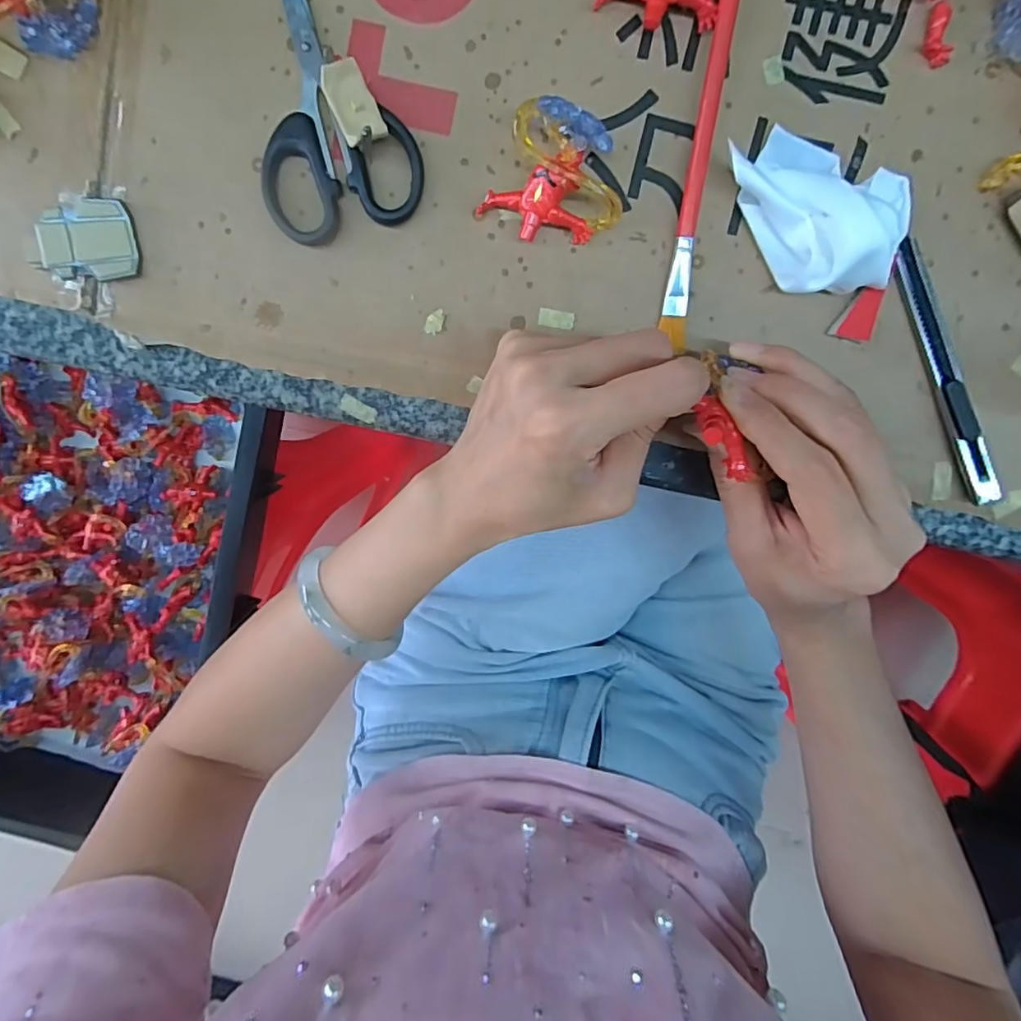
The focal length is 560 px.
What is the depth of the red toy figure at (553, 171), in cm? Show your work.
Opposite edges: (532, 99), (532, 241)
True size ≈ 5.9 cm
Size in the image = 241 - 99 = 142 px
Depth = focal length * true size / size in the image = 560 * 5.9 / 142 = 23.3 cm
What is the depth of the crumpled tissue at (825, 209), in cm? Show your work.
Opposite edges: (737, 201), (911, 201)
True size ≈ 7.1 cm
Size in the image = 911 - 737 = 174 px
Depth = focal length * true size / size in the image = 560 * 7.1 / 174 = 22.9 cm
